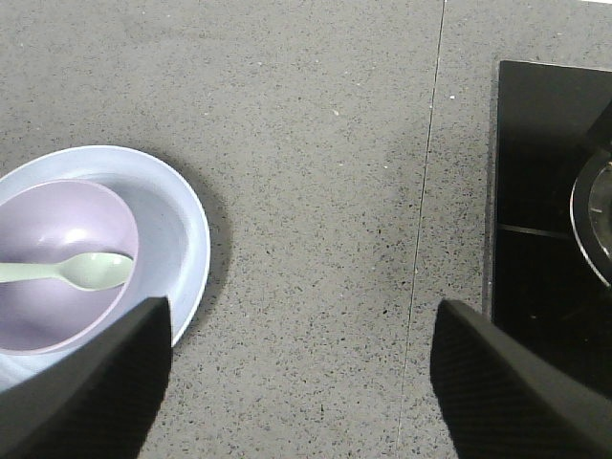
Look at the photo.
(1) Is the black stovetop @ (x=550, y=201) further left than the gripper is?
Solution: no
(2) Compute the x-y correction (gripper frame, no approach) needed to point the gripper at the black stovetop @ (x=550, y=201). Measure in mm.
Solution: right: 210 mm, then down: 64 mm
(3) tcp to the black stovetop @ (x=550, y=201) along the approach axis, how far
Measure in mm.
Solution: approx. 279 mm
